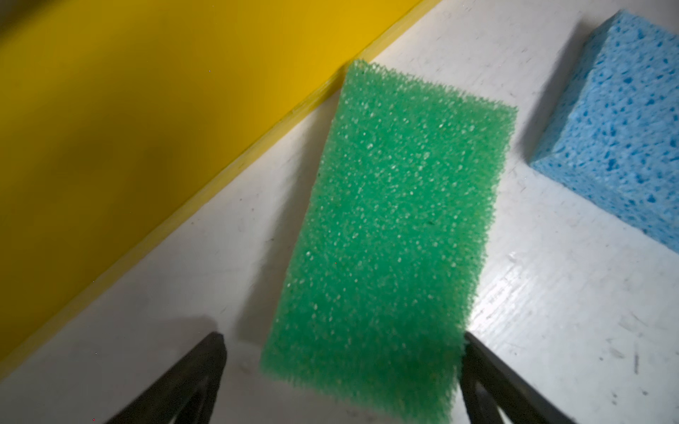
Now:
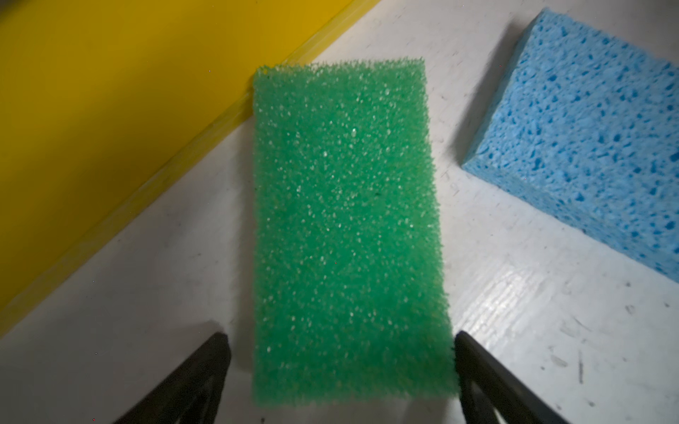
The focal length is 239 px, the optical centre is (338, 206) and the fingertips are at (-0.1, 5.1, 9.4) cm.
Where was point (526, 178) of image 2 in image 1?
[600, 178]
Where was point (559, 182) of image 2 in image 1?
[632, 183]
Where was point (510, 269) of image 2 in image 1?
[573, 265]
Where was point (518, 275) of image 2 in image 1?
[580, 270]
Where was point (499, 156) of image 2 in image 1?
[575, 156]
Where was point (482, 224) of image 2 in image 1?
[548, 221]
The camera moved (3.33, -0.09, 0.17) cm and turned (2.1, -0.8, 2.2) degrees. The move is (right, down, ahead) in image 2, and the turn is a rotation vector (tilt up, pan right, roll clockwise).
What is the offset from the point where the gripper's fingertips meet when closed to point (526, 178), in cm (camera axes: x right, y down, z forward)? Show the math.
In image 1: (600, 178)
Lens distortion: small
Corrected for the turn = (600, 178) rotated by (-2.1, 0.8, -2.2) degrees = (605, 176)
Shift in x = 605 − 526 = 79 px
Pixels from centre = 605 − 338 = 267 px
Depth = (focal length × move right − pixels from centre × move ahead) ÷ shift = (239 × 3.33 − 267 × 0.17) ÷ 79 = (795.87 − 45.39) ÷ 79 = 750.48 ÷ 79 = 9.5 cm
Right of the camera = (x − centre x) × depth ÷ focal length = (526 − 338) × 9.5 ÷ 239 = 7.5 cm
Down from the camera = (y − centre y) × depth ÷ focal length = (178 − 206) × 9.5 ÷ 239 = -1.1 cm
Offset = (right, down, depth) − fingertips = (7.5, -1.1, 9.5) − (-0.1, 5.1, 9.4) = (7.6, -6.2, 0.1) cm
Between the fingers? no
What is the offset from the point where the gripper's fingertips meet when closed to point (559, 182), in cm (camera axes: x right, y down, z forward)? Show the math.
In image 1: (632, 183)
Lens distortion: small
Corrected for the turn = (632, 183) rotated by (-2.1, 0.8, -2.2) degrees = (638, 180)
Shift in x = 638 − 559 = 79 px
Pixels from centre = 638 − 338 = 300 px
Depth = (focal length × move right − pixels from centre × move ahead) ÷ shift = (239 × 3.33 − 300 × 0.17) ÷ 79 = (795.87 − 51) ÷ 79 = 744.87 ÷ 79 = 9.4 cm
Right of the camera = (x − centre x) × depth ÷ focal length = (559 − 338) × 9.4 ÷ 239 = 8.7 cm
Down from the camera = (y − centre y) × depth ÷ focal length = (182 − 206) × 9.4 ÷ 239 = -0.9 cm
Offset = (right, down, depth) − fingertips = (8.7, -0.9, 9.4) − (-0.1, 5.1, 9.4) = (8.8, -6.0, 0.0) cm
Between the fingers? no
